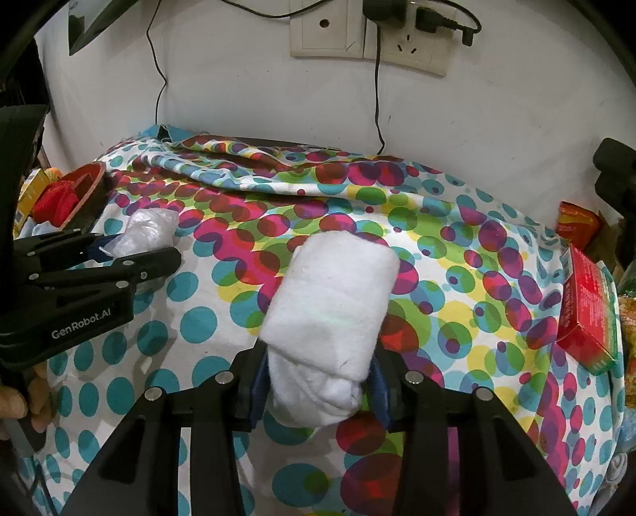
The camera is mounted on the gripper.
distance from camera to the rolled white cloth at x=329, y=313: 8.3 cm
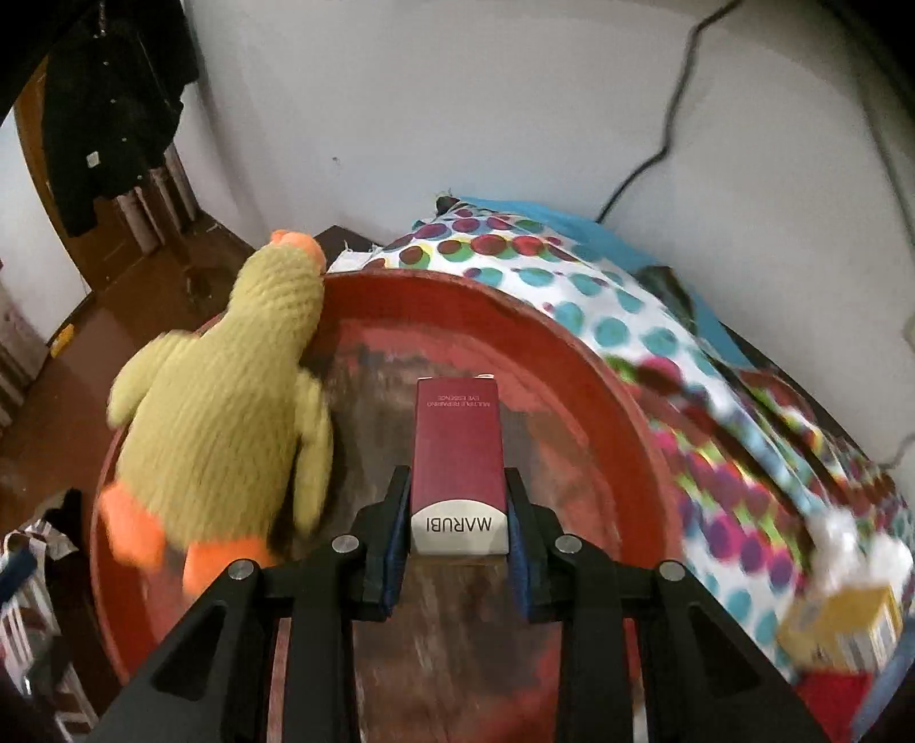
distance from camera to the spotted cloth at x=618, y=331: 20.9 cm
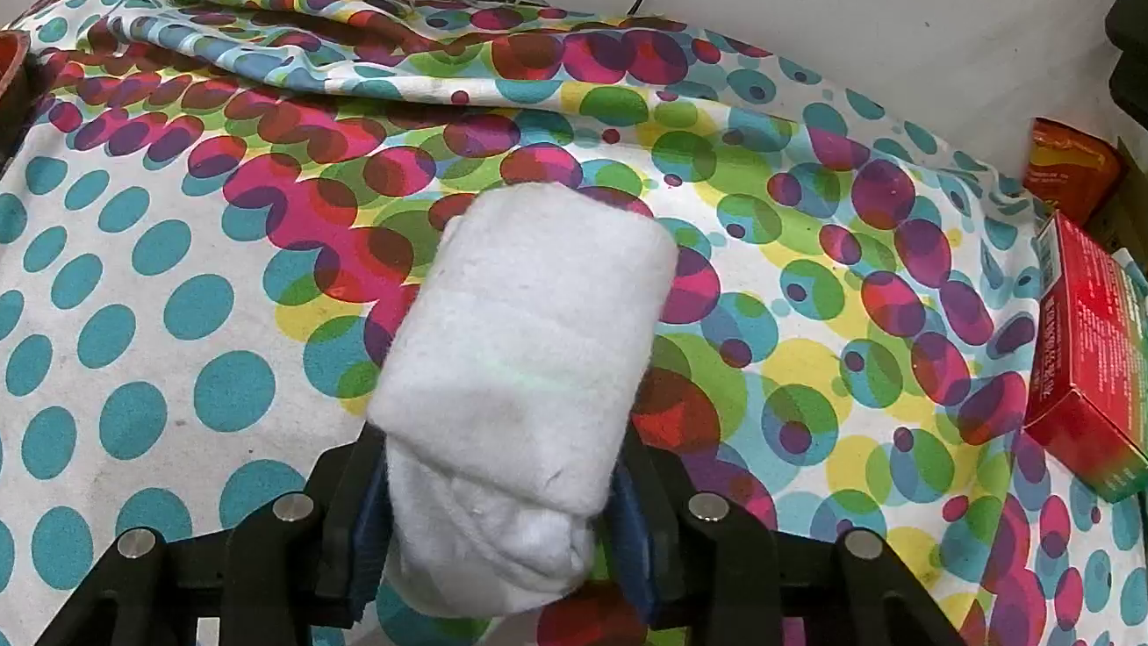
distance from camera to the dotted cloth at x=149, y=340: 14.1 cm
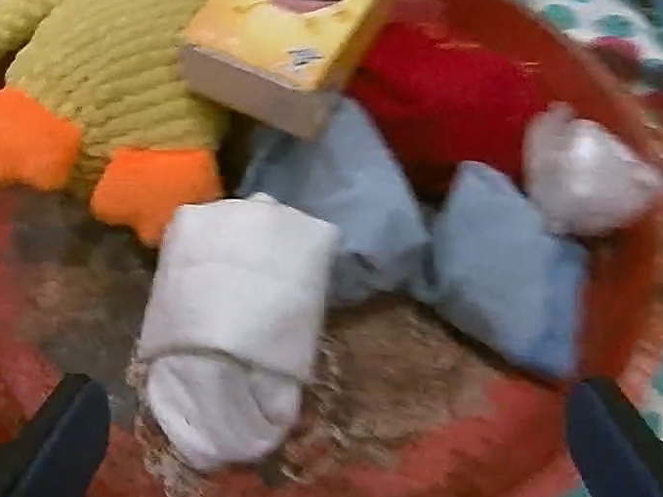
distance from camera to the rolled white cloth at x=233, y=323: 16.5 cm
